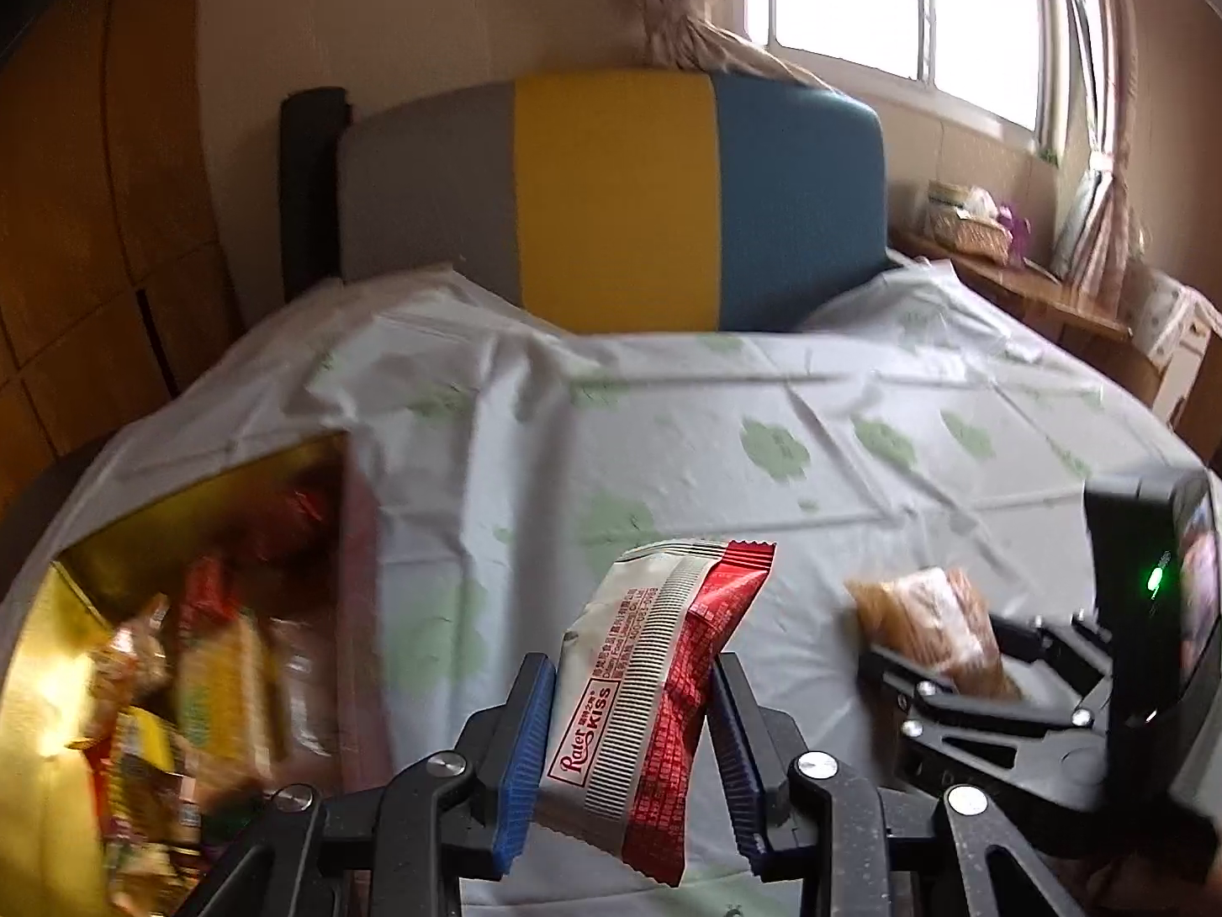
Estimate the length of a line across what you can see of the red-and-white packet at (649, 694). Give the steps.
Real span ≈ 3.4 cm
Opposite edges: (558, 668), (704, 710)
Span in the image = √((704 − 558)² + (710 − 668)²) = 152 px
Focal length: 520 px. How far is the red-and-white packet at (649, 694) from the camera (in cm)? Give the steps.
Depth = focal length × real span / span in the image = 520 × 3.4 / 152 = 11.6 cm
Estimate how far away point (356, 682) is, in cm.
15.1
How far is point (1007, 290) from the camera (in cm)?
74.5
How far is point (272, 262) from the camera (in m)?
1.012
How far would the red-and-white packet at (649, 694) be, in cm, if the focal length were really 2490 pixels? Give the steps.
Depth = focal length × real span / span in the image = 2490 × 3.4 / 152 = 55.7 cm
